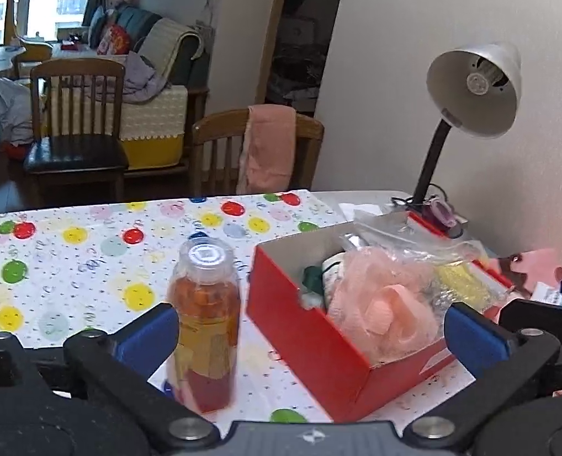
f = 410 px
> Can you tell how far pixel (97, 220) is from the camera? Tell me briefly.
The depth is 0.632 meters.
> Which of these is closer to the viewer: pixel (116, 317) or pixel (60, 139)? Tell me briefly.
The closer one is pixel (116, 317).
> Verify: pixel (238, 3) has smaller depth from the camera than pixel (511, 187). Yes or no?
no
